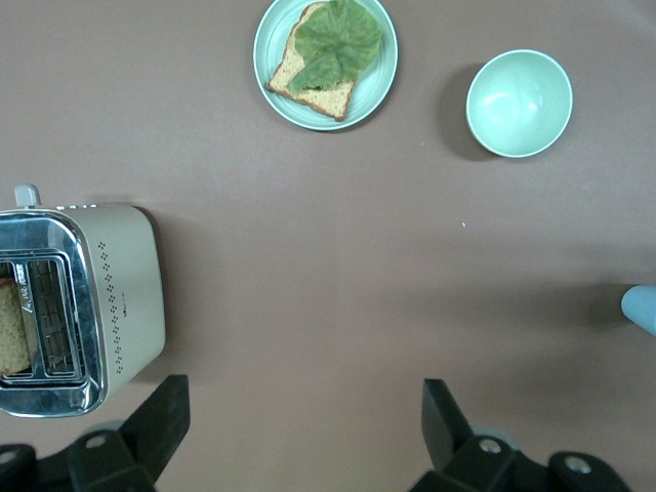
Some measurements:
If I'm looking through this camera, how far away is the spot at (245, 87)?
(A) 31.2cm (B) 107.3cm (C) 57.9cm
(C) 57.9cm

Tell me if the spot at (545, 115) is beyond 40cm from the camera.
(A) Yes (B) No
(A) Yes

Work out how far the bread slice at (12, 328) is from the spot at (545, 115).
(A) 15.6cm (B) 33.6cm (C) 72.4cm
(C) 72.4cm

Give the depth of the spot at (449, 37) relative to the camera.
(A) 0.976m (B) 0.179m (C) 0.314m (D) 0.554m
(D) 0.554m

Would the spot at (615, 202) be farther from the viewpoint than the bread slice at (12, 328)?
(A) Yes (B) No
(A) Yes

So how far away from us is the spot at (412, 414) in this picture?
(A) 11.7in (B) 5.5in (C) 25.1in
(C) 25.1in

